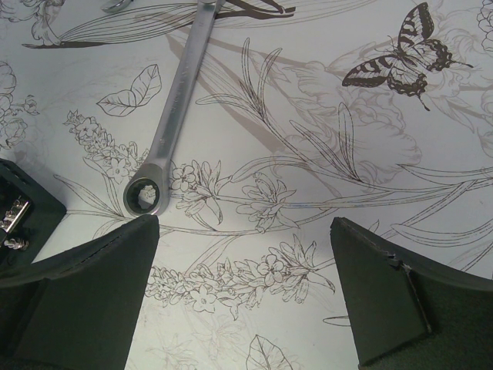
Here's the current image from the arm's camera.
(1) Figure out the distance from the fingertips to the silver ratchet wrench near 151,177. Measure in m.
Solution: roughly 0.120 m
